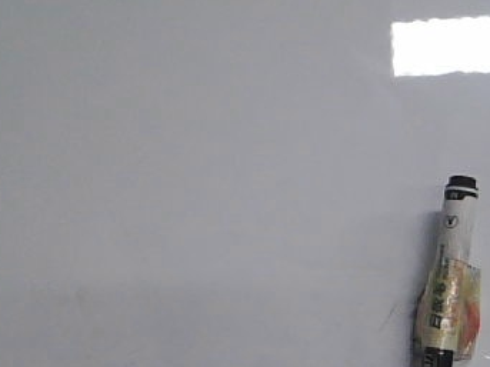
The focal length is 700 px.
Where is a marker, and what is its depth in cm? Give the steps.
Pixel: (440, 327)
Opposite edges: (420, 323), (461, 329)
Span in pixels = sqrt((461 - 420)**2 + (329 - 323)**2) = 41 px
True span ~ 1.9 cm
Distance from the camera = focal length * true span / span in pixels = 700 * 1.9 / 41 = 32.4 cm
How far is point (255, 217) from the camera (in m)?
0.347
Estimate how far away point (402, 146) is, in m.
0.353
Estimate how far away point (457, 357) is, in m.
0.320
